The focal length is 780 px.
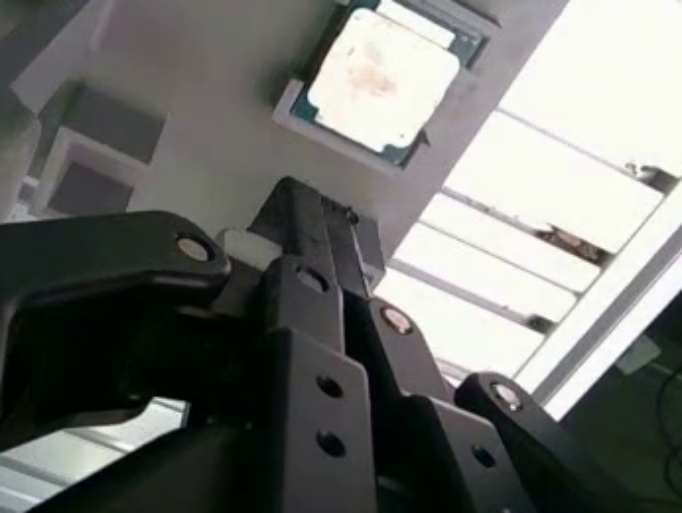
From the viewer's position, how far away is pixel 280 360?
0.317 feet

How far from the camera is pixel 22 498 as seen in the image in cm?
40.7

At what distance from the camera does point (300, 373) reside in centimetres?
9.5

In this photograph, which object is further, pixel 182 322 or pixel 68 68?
pixel 68 68

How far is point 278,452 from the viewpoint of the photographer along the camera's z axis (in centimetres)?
7.9

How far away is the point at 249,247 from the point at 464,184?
196 millimetres

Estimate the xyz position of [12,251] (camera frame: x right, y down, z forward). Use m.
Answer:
(-0.040, -0.001, 0.092)

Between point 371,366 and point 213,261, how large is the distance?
0.029m

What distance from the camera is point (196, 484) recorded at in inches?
3.16

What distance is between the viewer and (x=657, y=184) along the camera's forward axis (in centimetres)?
33.0

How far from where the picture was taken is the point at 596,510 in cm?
10.6

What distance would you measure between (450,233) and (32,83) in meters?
0.194

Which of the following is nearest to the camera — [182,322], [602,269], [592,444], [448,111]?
[182,322]

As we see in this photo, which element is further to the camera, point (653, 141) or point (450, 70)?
point (653, 141)

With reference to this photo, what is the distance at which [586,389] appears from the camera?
0.380 metres

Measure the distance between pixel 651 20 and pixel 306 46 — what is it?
4.89 inches

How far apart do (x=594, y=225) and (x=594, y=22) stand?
0.085 meters

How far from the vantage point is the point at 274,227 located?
15.4cm

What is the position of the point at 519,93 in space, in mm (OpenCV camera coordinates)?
(66, -61, 304)

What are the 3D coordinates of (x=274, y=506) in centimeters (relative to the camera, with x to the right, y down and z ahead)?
(-0.6, 2.3, 7.2)

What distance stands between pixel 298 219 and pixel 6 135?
2.40 inches

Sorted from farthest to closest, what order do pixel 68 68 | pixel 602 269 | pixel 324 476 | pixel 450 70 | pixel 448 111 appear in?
pixel 602 269, pixel 448 111, pixel 450 70, pixel 68 68, pixel 324 476

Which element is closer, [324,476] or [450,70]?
[324,476]
